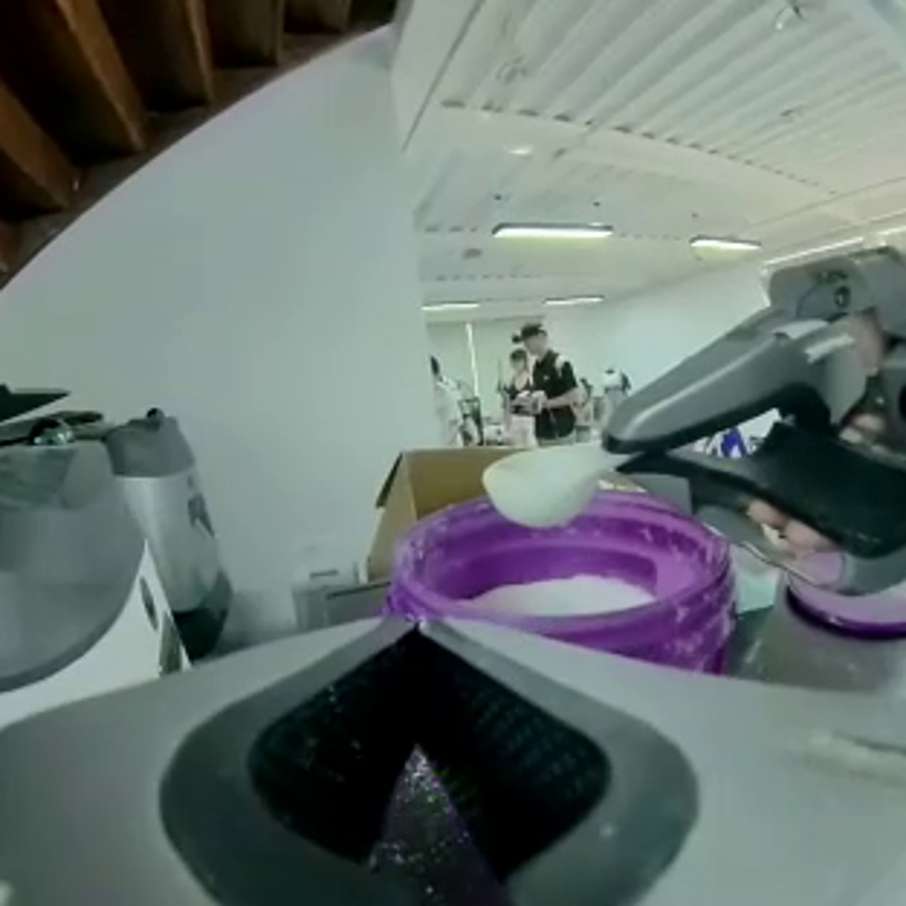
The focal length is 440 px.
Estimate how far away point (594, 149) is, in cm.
236.4
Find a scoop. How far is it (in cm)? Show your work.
Pixel: (554, 481)
Endpoints: (488, 495), (602, 478)
Apparent size = sqrt((602 - 488)**2 + (495 - 478)**2) = 115 px
True size ~ 4.4 cm
Distance = focal length * true size / apparent size = 440 * 4.4 / 115 = 16.8 cm
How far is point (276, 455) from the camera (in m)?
1.36
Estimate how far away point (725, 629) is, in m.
0.14
